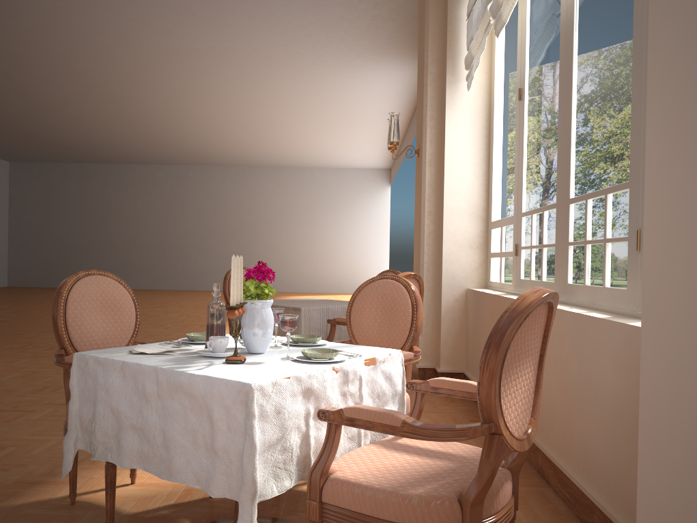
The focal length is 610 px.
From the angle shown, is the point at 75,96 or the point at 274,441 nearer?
the point at 274,441

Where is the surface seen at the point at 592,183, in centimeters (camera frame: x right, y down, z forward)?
(109, -35, 269)

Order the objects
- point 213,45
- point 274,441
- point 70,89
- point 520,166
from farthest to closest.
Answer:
1. point 70,89
2. point 213,45
3. point 520,166
4. point 274,441

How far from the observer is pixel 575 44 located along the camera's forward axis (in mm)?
2953

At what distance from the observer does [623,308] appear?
7.67 ft

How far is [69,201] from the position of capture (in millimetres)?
19421

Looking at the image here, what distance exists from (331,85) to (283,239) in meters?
9.44

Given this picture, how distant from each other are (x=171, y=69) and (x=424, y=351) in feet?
22.9

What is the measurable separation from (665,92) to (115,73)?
33.6ft

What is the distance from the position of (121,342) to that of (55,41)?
7548mm

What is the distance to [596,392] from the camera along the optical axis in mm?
2207

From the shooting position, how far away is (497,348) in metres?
1.37

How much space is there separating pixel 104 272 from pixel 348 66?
748 cm

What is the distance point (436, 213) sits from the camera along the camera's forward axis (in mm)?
4929

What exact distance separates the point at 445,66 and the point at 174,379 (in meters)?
3.87

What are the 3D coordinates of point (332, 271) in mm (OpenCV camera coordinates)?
(-523, 318, 19349)

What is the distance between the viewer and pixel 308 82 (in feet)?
33.5

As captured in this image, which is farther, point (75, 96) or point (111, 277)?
point (75, 96)

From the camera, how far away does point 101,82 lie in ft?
34.4

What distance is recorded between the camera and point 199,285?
19.4 m

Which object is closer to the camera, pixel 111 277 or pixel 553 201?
pixel 111 277

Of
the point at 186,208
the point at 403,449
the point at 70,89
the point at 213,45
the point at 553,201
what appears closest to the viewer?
the point at 403,449

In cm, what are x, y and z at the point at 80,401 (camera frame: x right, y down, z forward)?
(-85, 44, 191)
